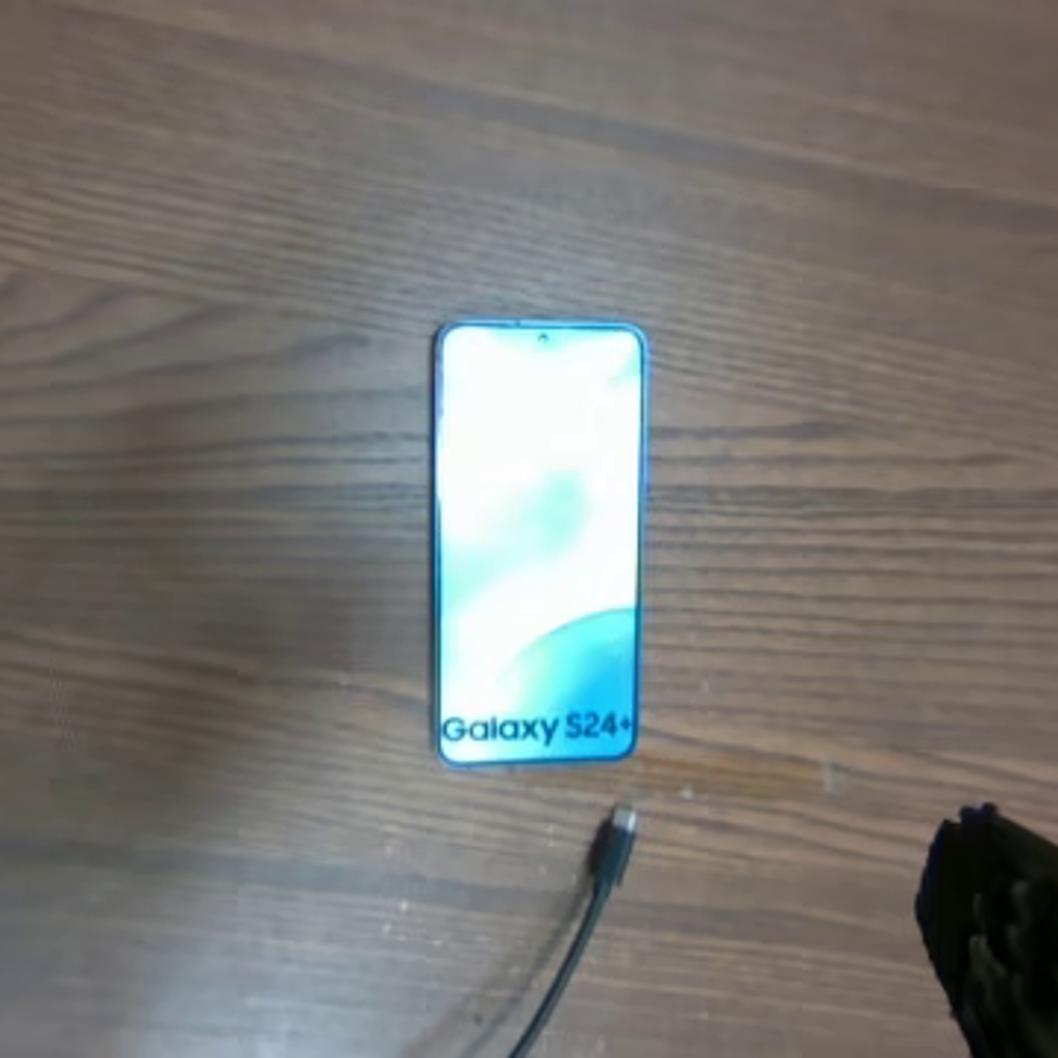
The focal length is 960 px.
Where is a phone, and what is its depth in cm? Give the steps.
Position in the image: (539, 380)
Edges: (532, 761), (542, 320)
Apparent size = √((542 − 532)² + (761 − 320)²) = 441 px
Real size ≈ 15.7 cm
Distance from the camera = focal length × real size / apparent size = 960 × 15.7 / 441 = 34.2 cm
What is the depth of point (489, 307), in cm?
34.0
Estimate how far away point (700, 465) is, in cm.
35.5
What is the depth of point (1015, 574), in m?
0.375
